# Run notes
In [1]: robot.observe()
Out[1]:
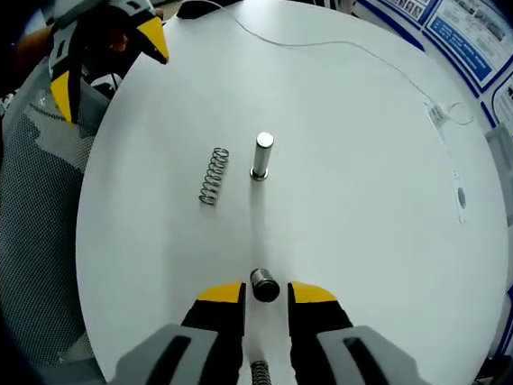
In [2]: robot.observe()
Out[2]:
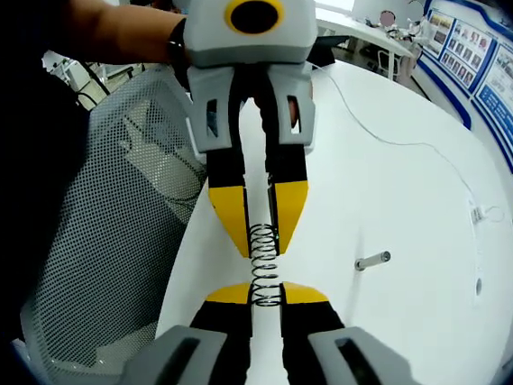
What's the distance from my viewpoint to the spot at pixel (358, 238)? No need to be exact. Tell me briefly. 220 mm from the camera.
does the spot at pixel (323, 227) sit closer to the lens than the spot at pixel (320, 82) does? yes
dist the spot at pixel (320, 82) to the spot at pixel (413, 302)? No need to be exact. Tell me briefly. Approximately 502 mm.
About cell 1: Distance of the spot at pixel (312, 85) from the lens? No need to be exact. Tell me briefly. Around 225 mm.
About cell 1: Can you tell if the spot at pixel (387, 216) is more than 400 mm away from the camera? no
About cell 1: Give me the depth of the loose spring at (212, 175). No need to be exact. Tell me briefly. Around 172 mm.
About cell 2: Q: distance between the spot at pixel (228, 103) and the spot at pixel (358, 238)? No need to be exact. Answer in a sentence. The distance is about 221 mm.
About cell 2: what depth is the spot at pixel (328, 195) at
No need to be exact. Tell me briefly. Close to 252 mm.
